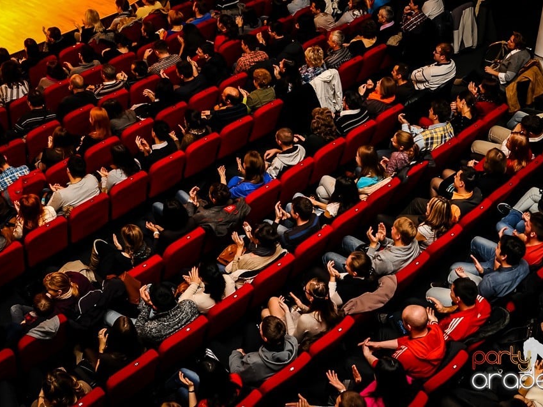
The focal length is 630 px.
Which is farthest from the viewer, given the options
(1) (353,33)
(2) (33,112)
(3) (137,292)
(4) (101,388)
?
(1) (353,33)

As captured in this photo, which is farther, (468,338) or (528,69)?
(528,69)

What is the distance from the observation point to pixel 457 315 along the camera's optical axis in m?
3.92

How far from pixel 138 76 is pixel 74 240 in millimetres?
2313

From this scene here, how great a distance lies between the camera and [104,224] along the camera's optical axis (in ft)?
17.1

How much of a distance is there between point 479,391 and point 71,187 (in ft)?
11.1

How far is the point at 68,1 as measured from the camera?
9.97 meters

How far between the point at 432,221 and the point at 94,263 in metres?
2.50

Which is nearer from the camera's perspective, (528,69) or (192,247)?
(192,247)

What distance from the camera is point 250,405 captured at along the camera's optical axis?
11.3ft

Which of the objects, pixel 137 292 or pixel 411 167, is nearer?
pixel 137 292

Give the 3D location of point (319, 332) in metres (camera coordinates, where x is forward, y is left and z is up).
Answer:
(3.96, -0.30, -0.81)

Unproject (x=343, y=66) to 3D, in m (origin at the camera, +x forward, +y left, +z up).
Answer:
(6.61, -0.76, 1.45)

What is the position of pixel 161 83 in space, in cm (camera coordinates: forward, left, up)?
(601, 105, 115)

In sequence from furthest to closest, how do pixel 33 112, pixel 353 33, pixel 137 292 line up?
pixel 353 33 → pixel 33 112 → pixel 137 292

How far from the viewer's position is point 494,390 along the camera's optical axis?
384cm

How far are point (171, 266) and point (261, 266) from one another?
69cm

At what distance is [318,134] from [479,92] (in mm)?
1808

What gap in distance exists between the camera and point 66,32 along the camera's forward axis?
9.07 m

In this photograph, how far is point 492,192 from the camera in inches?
190

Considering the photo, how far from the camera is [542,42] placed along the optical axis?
6.62 metres

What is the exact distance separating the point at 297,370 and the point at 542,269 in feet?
6.03

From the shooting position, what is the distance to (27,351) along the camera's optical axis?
12.9ft
